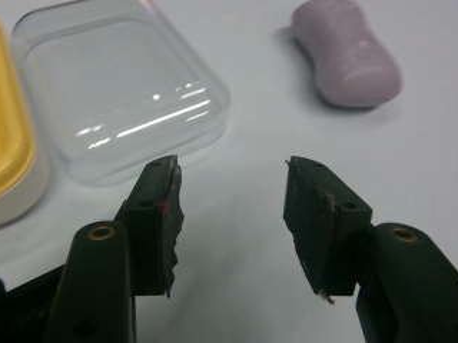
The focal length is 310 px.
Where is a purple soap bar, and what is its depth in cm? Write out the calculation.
Location: (357, 73)
Opposite edges: (315, 67), (374, 38)
Apparent size = sqrt((374 - 315)**2 + (67 - 38)**2) = 66 px
Physical size ~ 3.8 cm
Distance from the camera = focal length * physical size / apparent size = 310 * 3.8 / 66 = 17.8 cm
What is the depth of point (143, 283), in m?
0.08
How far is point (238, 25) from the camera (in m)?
0.24
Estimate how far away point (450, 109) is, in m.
0.20
